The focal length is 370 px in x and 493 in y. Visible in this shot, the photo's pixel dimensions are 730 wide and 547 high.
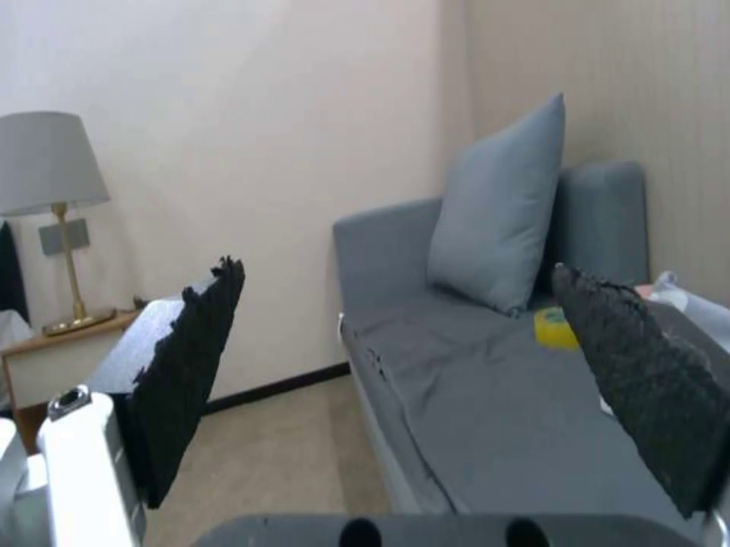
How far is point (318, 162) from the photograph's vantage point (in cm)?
175.1

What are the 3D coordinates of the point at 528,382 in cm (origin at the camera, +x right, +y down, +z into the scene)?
(31.0, 15.3, 70.2)

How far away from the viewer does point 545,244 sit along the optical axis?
116.9 centimetres

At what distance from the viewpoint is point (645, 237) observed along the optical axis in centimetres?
99.3

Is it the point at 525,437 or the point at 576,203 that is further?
the point at 576,203

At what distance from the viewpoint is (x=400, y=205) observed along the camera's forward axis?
1.68 meters

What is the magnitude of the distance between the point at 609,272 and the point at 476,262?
1.187 ft

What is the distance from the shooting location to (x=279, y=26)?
5.462 feet

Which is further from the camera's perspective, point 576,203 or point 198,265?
point 198,265

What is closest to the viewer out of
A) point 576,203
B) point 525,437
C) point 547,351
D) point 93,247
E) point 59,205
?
point 525,437

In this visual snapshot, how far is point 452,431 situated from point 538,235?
64.5 cm

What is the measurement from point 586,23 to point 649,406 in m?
1.35

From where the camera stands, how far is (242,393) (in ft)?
5.77

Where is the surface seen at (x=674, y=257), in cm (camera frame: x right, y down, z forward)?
(78.9, -3.4, 93.7)

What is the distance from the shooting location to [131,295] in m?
1.65

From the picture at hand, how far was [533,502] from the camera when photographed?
0.44 metres

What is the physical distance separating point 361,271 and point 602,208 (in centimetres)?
96.0

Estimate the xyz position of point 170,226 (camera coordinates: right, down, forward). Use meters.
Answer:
(-0.881, -0.168, 1.659)

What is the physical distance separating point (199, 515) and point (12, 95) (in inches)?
59.21

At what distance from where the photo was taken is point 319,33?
1.70 m

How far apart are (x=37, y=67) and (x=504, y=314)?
6.388 ft

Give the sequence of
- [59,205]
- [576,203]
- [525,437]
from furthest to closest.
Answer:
[59,205] > [576,203] > [525,437]
